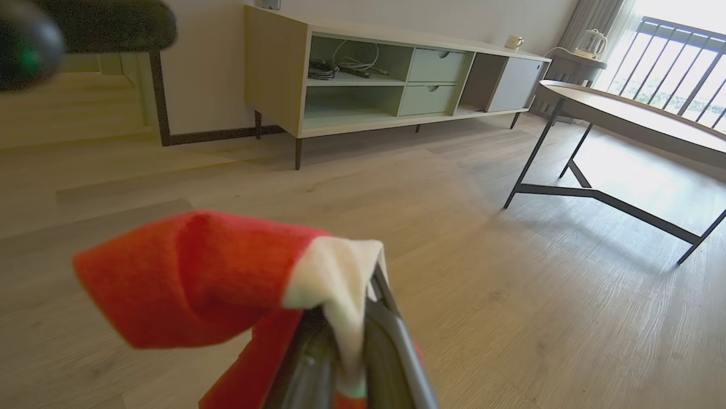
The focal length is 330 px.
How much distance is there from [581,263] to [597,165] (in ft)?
4.537

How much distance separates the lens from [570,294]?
1011mm

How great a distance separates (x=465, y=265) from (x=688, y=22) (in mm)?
3536

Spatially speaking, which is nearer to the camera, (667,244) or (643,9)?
(667,244)

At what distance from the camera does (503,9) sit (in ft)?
7.809

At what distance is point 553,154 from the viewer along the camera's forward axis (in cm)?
223.6

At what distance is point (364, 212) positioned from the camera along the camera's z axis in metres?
1.154

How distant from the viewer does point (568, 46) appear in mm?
3268

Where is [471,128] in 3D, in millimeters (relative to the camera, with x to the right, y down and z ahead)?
(757, -535, 2373)

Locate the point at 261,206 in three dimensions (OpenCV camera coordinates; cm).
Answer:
(-33.0, 0.8, 106.0)

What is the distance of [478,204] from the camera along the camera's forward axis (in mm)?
1380

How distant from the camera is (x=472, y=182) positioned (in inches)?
62.10

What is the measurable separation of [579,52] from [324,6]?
2.550 m

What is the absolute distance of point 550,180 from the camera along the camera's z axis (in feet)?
5.915

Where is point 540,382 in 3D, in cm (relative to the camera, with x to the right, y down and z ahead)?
(38.0, 38.4, 72.1)

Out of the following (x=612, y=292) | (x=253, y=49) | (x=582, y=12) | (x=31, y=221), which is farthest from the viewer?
(x=582, y=12)

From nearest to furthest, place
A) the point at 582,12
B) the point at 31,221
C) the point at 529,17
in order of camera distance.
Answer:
1. the point at 31,221
2. the point at 529,17
3. the point at 582,12

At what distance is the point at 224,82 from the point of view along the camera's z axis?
1326mm

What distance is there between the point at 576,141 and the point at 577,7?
1502 millimetres

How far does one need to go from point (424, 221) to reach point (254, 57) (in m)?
0.900

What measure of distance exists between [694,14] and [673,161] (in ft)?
4.221

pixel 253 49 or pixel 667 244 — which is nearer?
pixel 253 49

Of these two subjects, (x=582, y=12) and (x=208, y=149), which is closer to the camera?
(x=208, y=149)
